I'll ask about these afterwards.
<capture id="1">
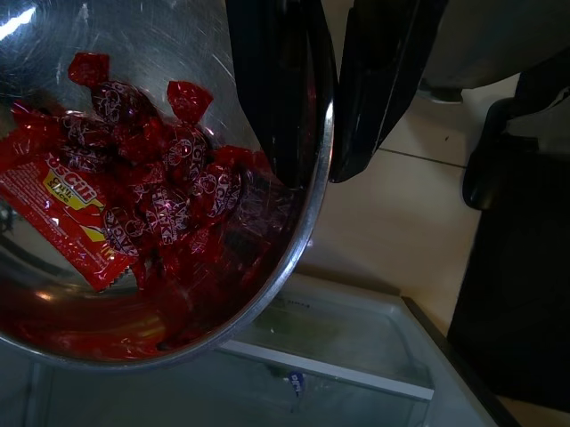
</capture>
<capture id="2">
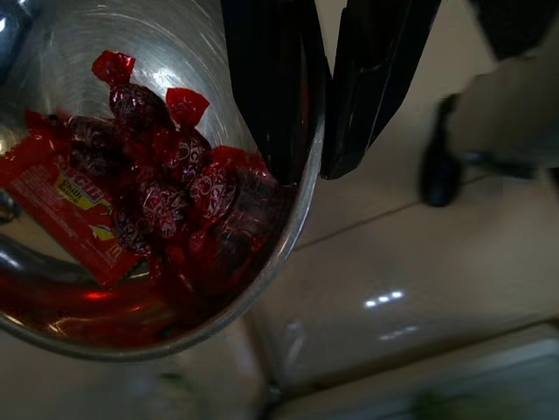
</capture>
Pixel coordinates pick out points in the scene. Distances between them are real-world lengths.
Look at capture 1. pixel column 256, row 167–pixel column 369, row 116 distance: 7.0 cm.
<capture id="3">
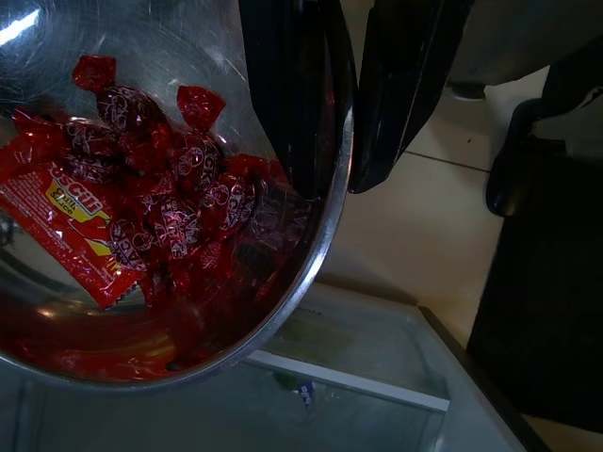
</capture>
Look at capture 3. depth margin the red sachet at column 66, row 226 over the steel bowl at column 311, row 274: 5.4 cm.
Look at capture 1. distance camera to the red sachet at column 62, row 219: 15.1 cm.
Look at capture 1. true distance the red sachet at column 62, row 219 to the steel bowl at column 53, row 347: 5.2 cm.
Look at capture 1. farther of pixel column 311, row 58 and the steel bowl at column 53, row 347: The steel bowl at column 53, row 347.
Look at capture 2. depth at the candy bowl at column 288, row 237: 9.0 cm.
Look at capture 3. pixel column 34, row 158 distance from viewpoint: 14.7 cm.
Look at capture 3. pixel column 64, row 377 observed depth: 12.0 cm.
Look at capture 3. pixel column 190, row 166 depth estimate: 14.5 cm.
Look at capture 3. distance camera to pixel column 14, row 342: 13.3 cm.
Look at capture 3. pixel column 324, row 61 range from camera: 7.3 cm.
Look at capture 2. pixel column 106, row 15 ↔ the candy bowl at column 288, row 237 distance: 12.7 cm.
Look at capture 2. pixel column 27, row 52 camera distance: 15.3 cm.
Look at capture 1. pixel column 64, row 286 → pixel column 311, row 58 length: 14.4 cm.
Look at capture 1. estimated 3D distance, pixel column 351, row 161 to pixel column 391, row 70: 2.2 cm.
